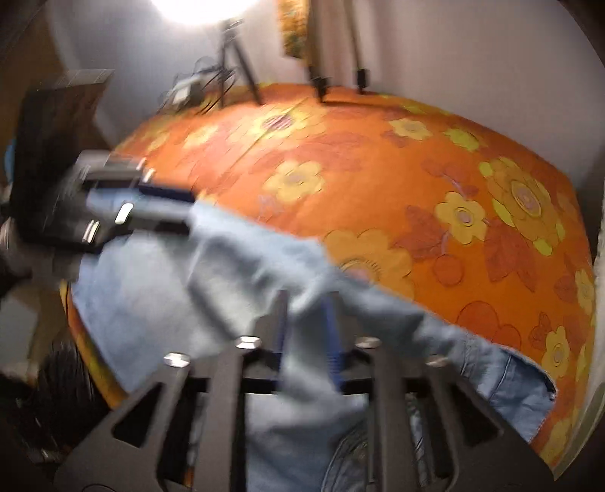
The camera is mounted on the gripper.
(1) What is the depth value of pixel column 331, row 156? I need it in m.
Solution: about 0.289 m
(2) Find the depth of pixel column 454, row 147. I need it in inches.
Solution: about 10.9 in
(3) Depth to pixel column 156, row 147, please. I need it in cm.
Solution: about 40.5 cm
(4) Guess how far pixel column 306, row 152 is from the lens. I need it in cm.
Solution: about 30.0 cm
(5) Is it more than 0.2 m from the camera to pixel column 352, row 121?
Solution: yes
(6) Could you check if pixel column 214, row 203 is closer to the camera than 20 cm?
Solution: no
